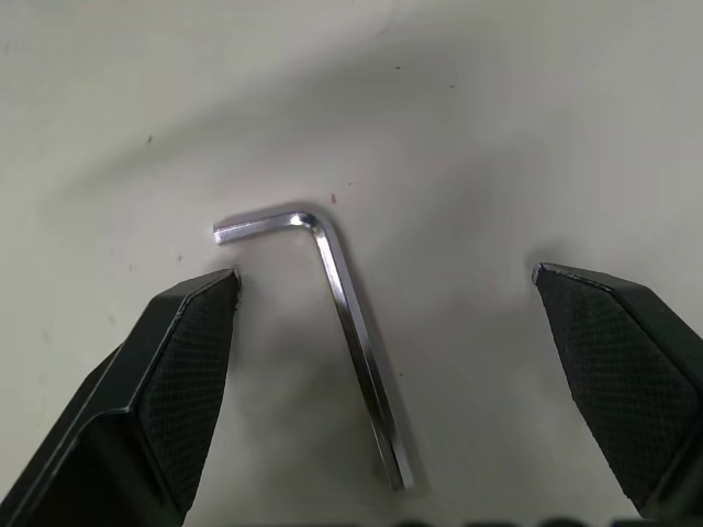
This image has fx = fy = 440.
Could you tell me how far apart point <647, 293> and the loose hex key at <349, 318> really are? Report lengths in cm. Around 6.1 cm, point to point.
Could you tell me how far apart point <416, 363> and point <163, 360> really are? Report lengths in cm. Around 6.1 cm, point to point.
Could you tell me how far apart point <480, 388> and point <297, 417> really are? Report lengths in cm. Around 4.4 cm, point to point.
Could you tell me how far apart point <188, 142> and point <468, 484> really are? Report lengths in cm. Around 11.2 cm, point to point.
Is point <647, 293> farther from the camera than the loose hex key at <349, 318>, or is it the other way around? It's the loose hex key at <349, 318>.
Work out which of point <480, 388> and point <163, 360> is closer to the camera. The closer one is point <163, 360>.
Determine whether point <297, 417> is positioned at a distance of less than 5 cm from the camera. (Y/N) N
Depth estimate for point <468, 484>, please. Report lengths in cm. 9.8 cm.
